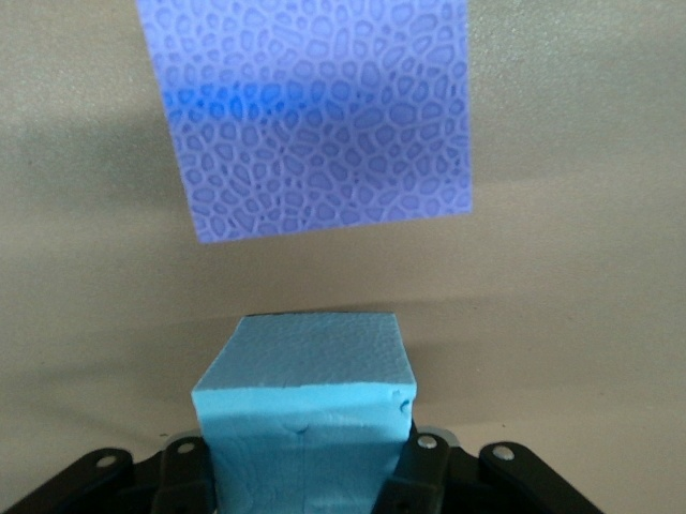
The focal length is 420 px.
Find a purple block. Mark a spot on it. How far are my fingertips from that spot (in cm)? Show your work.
Where the fingertips would meet: at (318, 409), depth ~ 16.4 cm
Purple block: at (312, 118), depth ~ 12.3 cm
Ahead = object depth - fingertip depth = 12.3 - 16.4 = -4.1 cm
Right of the fingertips ~ 0.1 cm
Down from the fingertips ~ -10.2 cm
Total distance = sqrt(ahead**2 + right**2 + down**2) = sqrt((-4.1)**2 + 0.1**2 + (-10.2)**2) = 11.0 cm
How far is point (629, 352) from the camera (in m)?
0.17
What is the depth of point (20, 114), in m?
0.14
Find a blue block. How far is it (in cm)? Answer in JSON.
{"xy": [304, 406], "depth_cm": 10.9}
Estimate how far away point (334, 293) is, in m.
0.16
